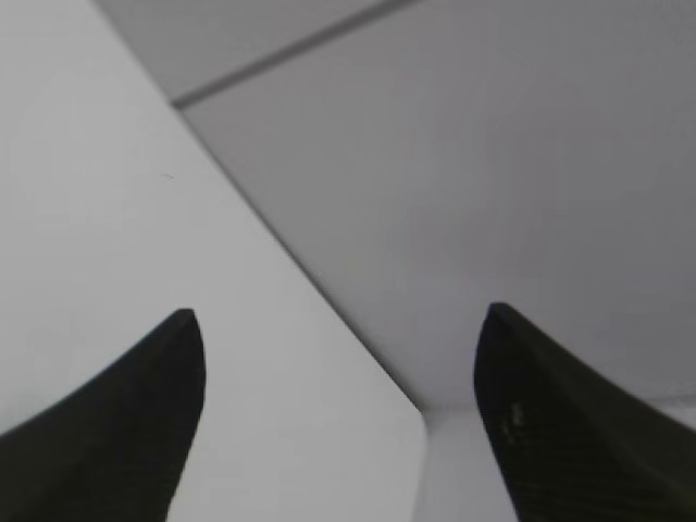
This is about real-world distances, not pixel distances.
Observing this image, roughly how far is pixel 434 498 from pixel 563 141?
343 mm

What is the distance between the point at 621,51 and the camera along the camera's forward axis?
0.751 feet

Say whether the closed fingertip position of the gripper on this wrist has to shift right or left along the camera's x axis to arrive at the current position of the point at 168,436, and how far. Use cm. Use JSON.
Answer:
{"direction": "left", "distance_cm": 3.1}

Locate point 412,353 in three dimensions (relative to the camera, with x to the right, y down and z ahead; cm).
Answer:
(5.2, 9.4, 44.5)

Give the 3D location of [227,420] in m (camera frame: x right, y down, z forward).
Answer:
(-0.071, 0.104, 0.310)

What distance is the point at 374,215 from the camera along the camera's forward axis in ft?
1.110

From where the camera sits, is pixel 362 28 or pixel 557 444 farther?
pixel 362 28

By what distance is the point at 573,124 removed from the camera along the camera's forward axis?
0.848ft

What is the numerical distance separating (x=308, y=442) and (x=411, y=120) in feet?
0.737

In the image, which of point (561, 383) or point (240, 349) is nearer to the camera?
point (561, 383)

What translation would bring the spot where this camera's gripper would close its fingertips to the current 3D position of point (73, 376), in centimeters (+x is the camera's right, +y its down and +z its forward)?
(-12.4, 3.6, 12.2)

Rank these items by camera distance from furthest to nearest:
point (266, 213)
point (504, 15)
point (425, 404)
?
point (425, 404)
point (266, 213)
point (504, 15)

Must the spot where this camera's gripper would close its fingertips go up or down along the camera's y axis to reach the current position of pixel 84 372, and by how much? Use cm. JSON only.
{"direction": "down", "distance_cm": 3.5}

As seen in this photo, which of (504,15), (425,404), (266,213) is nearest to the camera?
(504,15)

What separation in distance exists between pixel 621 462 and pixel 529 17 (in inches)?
8.08

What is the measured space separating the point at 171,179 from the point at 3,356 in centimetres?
12.7

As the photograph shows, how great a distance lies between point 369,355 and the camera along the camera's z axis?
1.466ft

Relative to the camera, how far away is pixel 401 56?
257 mm

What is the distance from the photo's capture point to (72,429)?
0.073 metres

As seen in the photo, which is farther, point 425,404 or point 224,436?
point 425,404

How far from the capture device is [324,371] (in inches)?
15.48

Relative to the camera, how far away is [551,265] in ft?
1.081

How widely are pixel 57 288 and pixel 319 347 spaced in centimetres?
19.3

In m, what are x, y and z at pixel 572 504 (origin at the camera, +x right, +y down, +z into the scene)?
(0.035, 0.041, 0.084)

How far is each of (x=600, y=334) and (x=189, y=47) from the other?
1.039ft

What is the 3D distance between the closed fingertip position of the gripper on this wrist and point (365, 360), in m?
0.328

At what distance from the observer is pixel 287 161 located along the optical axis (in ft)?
1.067
